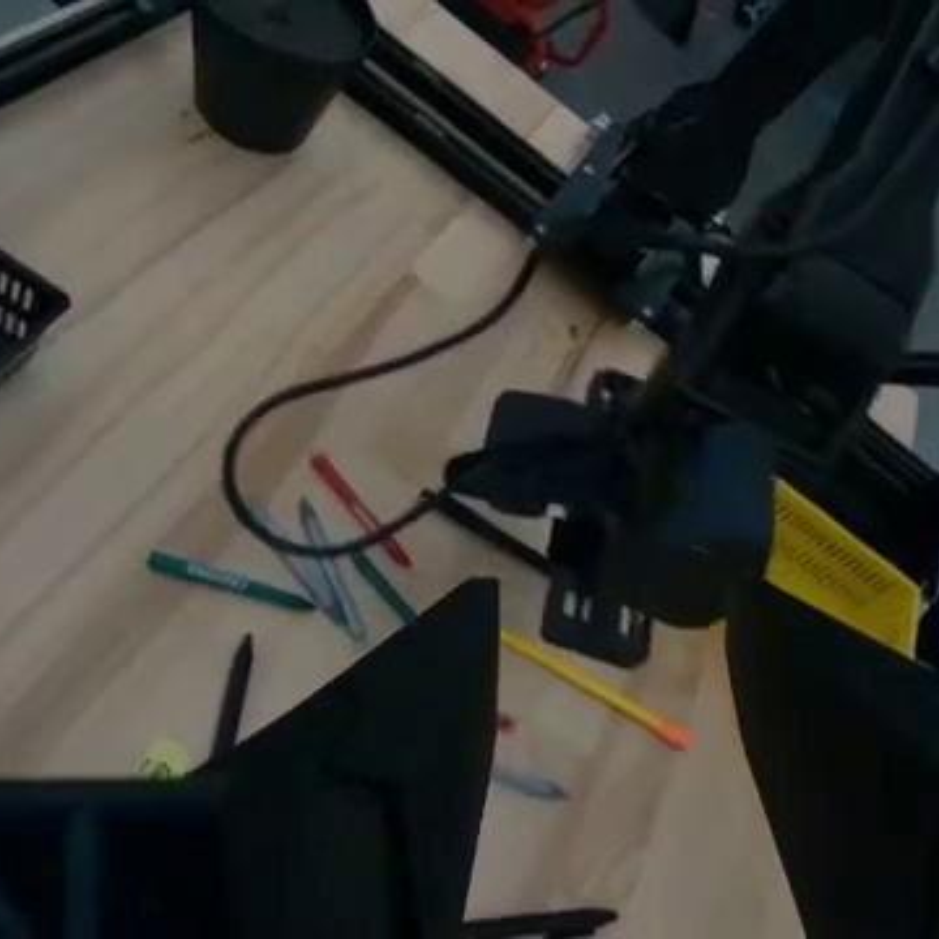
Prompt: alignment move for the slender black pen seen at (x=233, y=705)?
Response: Left: 17 centimeters; down: 19 centimeters

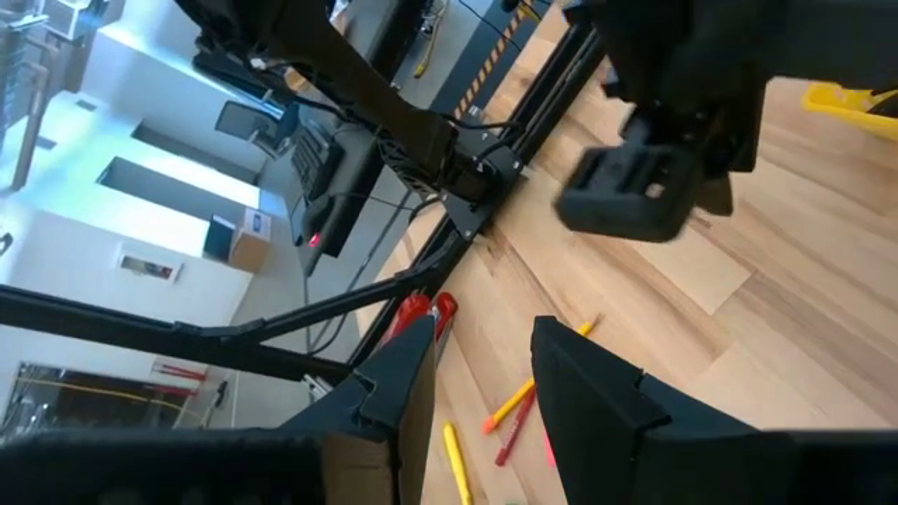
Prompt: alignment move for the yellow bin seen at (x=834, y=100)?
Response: Right: 23 centimeters; up: 5 centimeters

